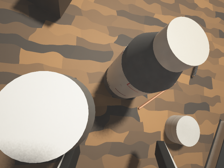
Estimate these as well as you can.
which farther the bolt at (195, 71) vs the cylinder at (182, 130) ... the bolt
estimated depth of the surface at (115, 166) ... 153 millimetres
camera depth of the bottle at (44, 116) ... 45 millimetres
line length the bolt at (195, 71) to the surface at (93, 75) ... 159 millimetres
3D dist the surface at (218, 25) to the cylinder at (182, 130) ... 226 millimetres
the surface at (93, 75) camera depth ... 166 millimetres
